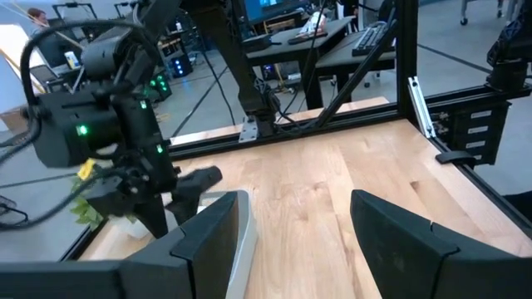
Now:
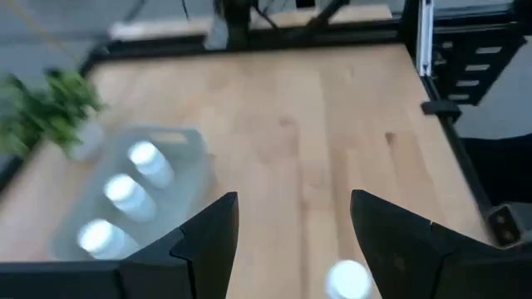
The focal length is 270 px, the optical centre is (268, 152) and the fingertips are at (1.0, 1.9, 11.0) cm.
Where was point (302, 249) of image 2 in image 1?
[355, 288]
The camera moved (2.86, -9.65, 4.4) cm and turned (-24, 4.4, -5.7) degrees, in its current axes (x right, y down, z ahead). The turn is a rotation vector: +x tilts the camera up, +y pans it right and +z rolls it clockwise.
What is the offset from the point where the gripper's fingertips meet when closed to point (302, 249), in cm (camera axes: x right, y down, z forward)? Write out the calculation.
In image 1: (355, 288)
Lens distortion: small
Without the rotation = (355, 288) rotated by (24, -4.4, 5.7) degrees = (317, 170)
Shift in y = 170 - 249 = -79 px
Pixels from centre = 170 - 152 = 18 px
Depth = (focal length * move down - pixels from centre * move ahead) / shift = (270 * (-9.65) - 18 * 4.4) / (-79) = (-2605.5 - 79.2) / (-79) = -2684.7 / (-79) = 34.0 cm
Right of the camera = (x - centre x) * depth / focal length = (302 - 268) * 34.0 / 270 = 4.3 cm
Down from the camera = (y - centre y) * depth / focal length = (249 - 152) * 34.0 / 270 = 12.2 cm
From the fingertips = (right, down, depth) - fingertips = (4.3, 12.2, 34.0) - (1.0, 1.9, 11.0) = (3.3, 10.3, 23.0) cm
Between the fingers? no
